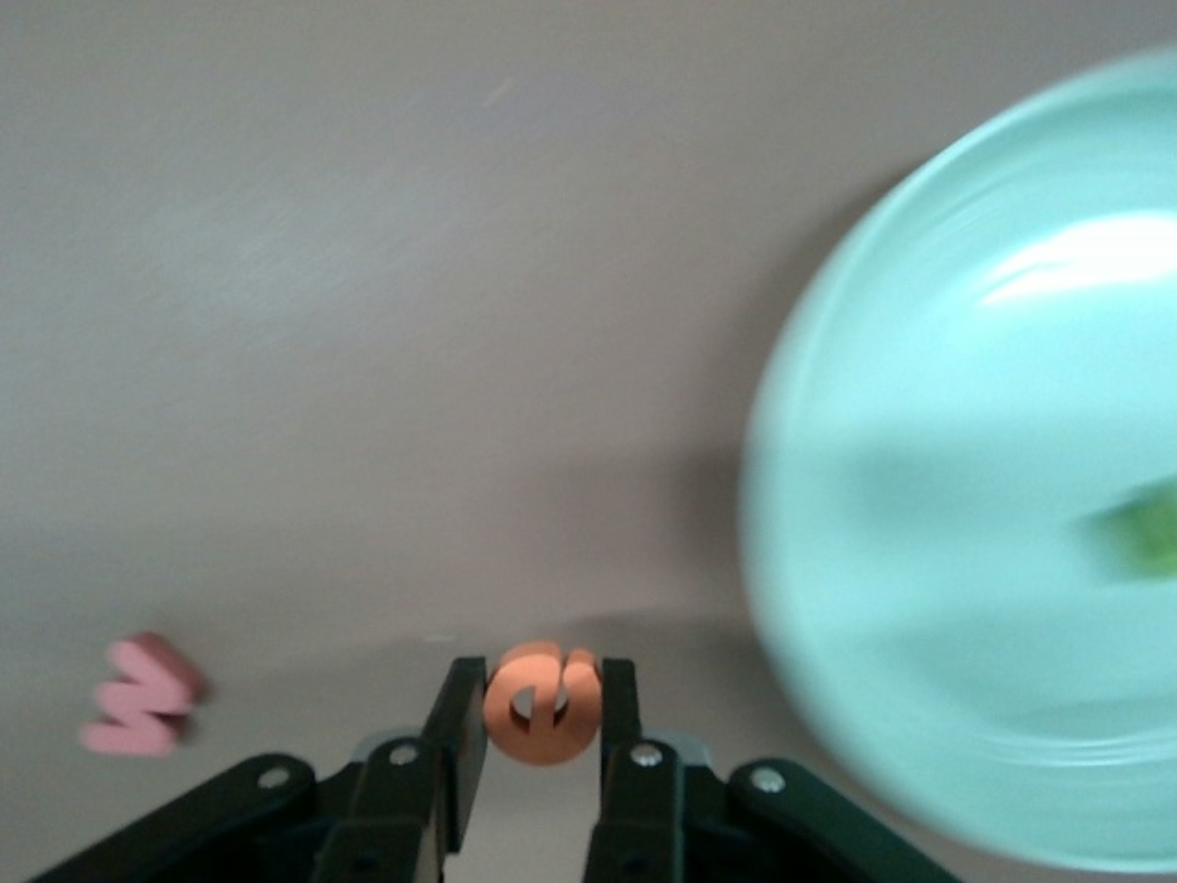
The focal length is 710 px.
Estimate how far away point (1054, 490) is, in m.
0.191
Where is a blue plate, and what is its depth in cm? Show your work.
Position in the image: (962, 470)
Edge pixels: (959, 142), (959, 836)
Size in pixels = 836 - 142 = 694 px
Physical size ≈ 17.5 cm
Distance = focal length * physical size / size in pixels = 710 * 17.5 / 694 = 17.9 cm
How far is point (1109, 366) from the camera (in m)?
0.187
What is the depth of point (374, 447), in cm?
20.1
